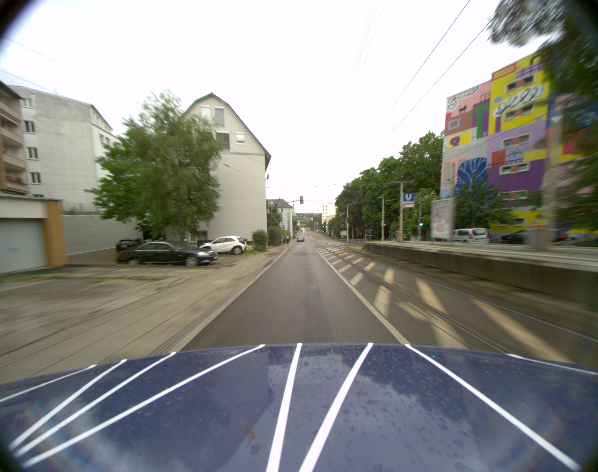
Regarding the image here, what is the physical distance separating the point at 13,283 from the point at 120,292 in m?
4.58

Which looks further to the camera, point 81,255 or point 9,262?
point 81,255

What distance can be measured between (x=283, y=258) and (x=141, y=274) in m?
8.23

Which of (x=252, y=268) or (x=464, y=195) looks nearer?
(x=252, y=268)

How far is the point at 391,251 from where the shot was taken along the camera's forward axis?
12.6m

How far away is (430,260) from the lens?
873cm

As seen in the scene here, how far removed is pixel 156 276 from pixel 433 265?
10.8 m

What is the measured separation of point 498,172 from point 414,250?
21622 mm

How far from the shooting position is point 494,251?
16.4 ft

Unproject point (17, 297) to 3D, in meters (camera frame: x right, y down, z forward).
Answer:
(-7.64, 1.61, 5.68)

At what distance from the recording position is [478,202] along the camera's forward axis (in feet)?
68.3

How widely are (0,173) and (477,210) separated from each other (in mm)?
49462

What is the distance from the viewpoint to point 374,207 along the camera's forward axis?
43.1 m

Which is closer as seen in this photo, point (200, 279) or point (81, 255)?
point (200, 279)

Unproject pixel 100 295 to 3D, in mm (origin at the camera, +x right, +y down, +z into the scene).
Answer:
(-5548, 1589, 5834)

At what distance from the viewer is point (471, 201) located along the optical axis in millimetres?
21099

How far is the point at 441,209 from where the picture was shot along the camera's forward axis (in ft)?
33.1

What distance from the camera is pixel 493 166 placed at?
22.8 m

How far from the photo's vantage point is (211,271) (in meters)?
9.92

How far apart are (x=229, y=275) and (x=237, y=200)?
1700 cm

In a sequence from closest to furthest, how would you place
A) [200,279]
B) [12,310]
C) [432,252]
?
[12,310] < [200,279] < [432,252]

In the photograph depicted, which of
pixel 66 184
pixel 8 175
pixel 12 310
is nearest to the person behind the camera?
pixel 12 310

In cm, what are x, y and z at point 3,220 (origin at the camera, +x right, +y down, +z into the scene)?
(-1215, -71, 861)
